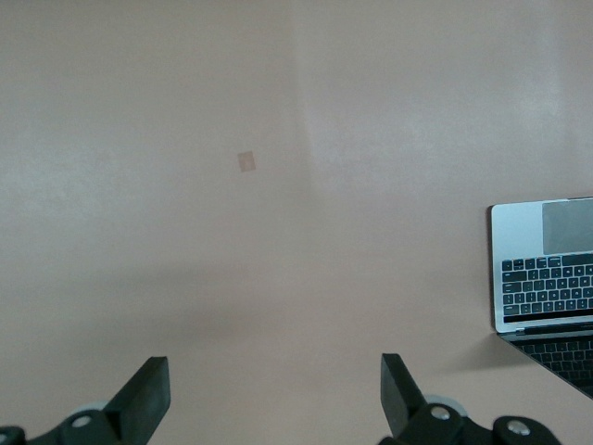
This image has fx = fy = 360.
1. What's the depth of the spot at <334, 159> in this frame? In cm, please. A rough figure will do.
56 cm
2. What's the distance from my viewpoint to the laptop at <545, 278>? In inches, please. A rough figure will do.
23 in
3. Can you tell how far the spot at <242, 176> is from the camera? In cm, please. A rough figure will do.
56 cm
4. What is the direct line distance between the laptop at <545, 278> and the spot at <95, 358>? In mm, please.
740 mm
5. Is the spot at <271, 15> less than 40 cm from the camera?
no
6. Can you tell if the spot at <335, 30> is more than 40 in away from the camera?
no
